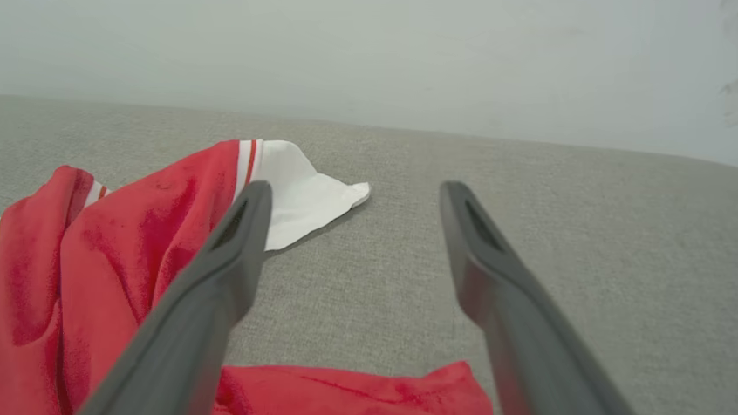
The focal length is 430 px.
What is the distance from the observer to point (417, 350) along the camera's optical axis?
0.240 meters

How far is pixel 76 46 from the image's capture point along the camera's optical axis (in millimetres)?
618

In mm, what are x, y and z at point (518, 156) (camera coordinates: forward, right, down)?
(399, 139, -48)

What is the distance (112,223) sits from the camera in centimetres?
25.3

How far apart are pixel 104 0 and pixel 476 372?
668mm

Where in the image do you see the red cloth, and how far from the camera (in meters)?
[143,243], 0.244 meters

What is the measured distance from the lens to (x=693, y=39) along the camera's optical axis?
1.545 ft

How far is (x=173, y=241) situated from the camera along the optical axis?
0.819 feet

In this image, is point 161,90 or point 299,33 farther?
point 161,90

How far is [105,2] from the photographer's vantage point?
564mm

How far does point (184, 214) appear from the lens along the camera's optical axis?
0.266 m

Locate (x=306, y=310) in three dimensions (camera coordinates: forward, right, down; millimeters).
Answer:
(257, -37, 61)

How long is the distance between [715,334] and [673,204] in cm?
12.8

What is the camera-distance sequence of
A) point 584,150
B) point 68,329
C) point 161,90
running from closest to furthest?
point 68,329 → point 584,150 → point 161,90

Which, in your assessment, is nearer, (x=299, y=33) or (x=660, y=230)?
(x=660, y=230)

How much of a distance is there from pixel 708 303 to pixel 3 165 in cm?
56.4

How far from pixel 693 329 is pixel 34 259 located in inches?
15.43

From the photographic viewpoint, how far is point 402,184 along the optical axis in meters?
0.354
